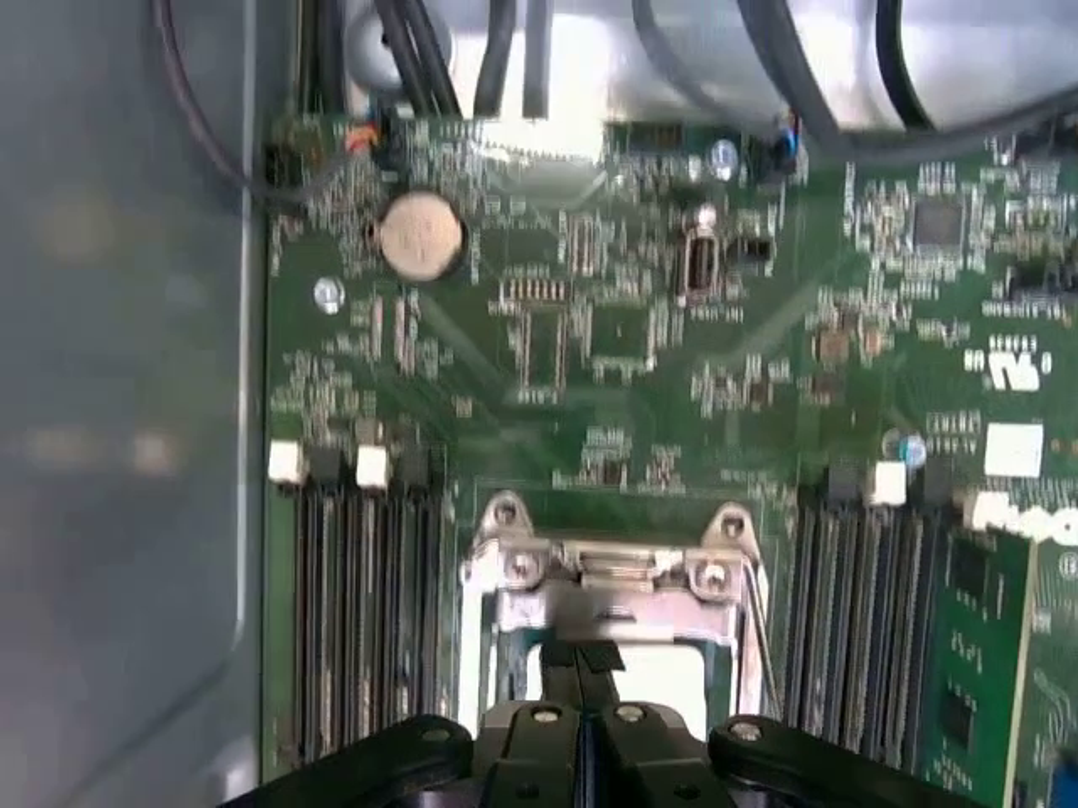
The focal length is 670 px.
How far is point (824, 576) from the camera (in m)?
0.16
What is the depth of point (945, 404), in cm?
16.2
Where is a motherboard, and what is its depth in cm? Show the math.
Location: (679, 394)
Opposite edges: (665, 693), (686, 127)
Apparent size = √((686 − 665)² + (693 − 127)²) = 566 px
Real size ≈ 13.7 cm
Distance = focal length × real size / apparent size = 670 × 13.7 / 566 = 16.2 cm
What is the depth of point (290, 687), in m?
0.18
